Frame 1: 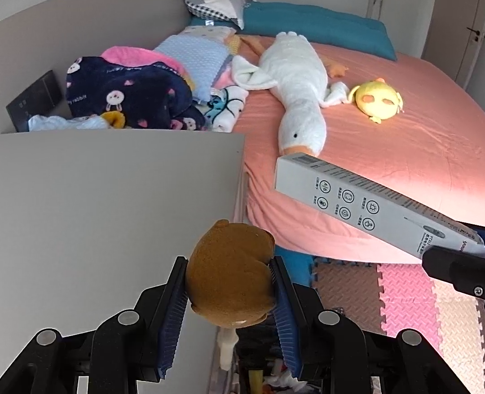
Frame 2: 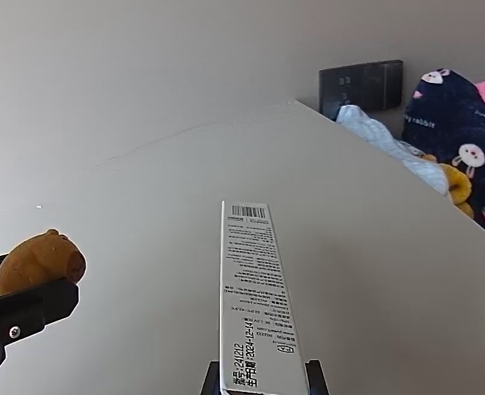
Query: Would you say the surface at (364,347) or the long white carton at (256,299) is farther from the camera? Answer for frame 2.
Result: the surface at (364,347)
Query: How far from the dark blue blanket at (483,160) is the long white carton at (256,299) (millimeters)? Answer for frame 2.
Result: approximately 446 mm
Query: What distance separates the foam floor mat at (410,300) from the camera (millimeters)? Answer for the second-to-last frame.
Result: approximately 933 mm
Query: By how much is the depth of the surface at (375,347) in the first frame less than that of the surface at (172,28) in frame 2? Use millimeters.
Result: 342 mm
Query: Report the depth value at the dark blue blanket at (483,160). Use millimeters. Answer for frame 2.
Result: approximately 428 mm
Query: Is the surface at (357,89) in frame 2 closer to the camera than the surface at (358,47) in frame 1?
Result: yes
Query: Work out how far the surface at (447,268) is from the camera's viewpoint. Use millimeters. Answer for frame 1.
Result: approximately 110 mm
